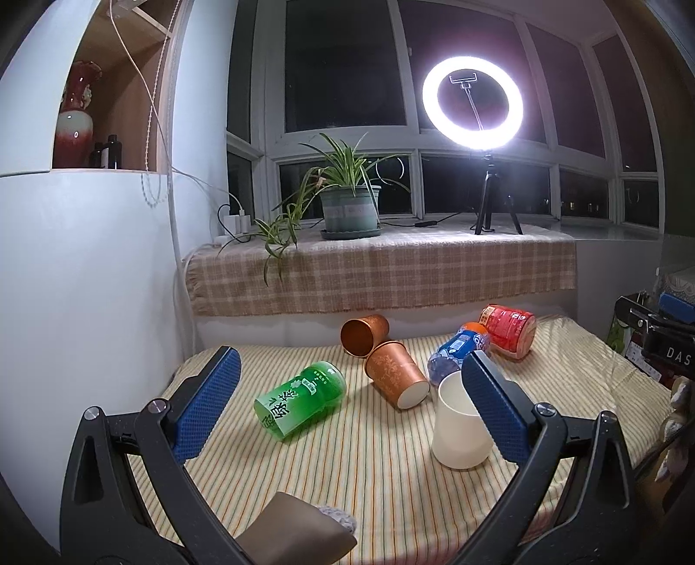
Query: Taking 0.8 m as the threshold, is the surface at (182,155) beyond it from the camera?
Result: No.
Query: Please report the distance between the lens and the surface at (547,124).
Result: Approx. 1.07 m.
Query: Find the depth of the surface at (383,156).
Result: Approx. 1.17 m.
Query: How far into the scene is the surface at (225,456), counting from the camera?
Result: Approx. 0.25 m.
Query: Distance from the surface at (547,124) to the surface at (387,415)?
Result: Approx. 1.73 m.
